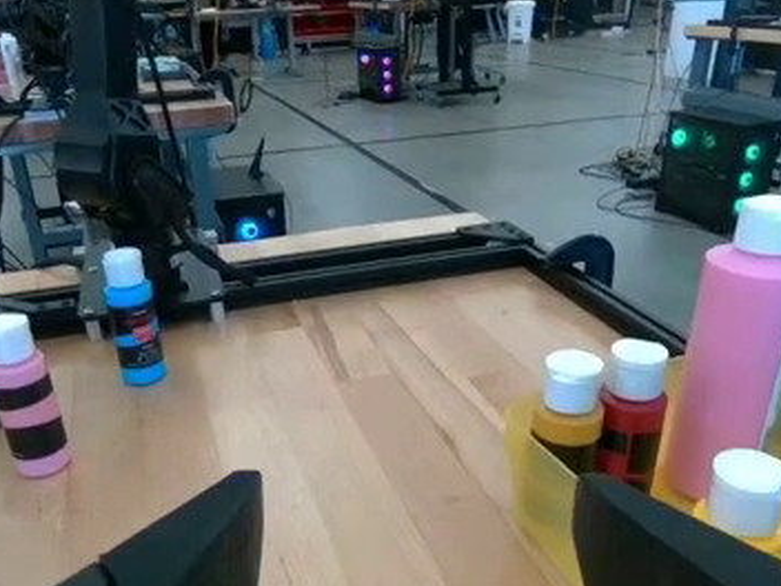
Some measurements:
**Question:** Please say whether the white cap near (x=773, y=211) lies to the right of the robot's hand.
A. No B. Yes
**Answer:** B

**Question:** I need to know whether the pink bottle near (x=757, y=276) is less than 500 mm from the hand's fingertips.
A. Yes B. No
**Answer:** A

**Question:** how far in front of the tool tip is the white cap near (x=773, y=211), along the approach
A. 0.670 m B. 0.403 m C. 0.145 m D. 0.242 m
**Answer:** D

